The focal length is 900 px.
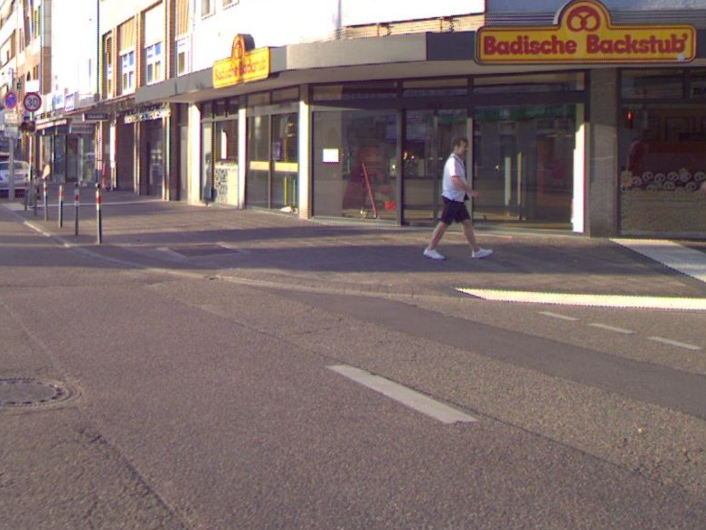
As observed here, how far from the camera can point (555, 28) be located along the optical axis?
13.6 metres

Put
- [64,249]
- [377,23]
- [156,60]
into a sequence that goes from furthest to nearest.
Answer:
[156,60] → [377,23] → [64,249]

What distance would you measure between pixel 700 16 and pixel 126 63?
2285 centimetres

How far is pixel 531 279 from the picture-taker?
1164 centimetres

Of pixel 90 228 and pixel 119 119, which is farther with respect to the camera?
pixel 119 119

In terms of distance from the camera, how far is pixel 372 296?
33.7 ft

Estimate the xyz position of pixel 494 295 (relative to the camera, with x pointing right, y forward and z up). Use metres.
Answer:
(1.50, 10.65, -0.30)

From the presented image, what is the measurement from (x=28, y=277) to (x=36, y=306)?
213cm

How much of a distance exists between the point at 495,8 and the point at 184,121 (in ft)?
45.4

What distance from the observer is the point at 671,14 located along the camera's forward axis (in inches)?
607

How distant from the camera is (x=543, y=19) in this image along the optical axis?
1356 centimetres

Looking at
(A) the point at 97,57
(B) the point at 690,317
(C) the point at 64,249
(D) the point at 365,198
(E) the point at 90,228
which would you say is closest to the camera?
(B) the point at 690,317

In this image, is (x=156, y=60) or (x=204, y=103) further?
(x=156, y=60)

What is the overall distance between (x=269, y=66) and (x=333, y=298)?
265 inches

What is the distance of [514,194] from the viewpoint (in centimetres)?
2066

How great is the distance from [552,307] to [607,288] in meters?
1.64

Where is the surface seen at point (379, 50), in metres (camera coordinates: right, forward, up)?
(0.39, 13.90, 3.14)

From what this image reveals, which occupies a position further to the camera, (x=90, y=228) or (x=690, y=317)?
(x=90, y=228)

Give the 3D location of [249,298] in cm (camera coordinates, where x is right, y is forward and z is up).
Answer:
(-111, 965, -35)

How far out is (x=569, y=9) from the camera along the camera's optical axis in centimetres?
1360

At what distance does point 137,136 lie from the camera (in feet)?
101

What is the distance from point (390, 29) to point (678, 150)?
7861 millimetres

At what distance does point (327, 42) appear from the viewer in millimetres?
14307
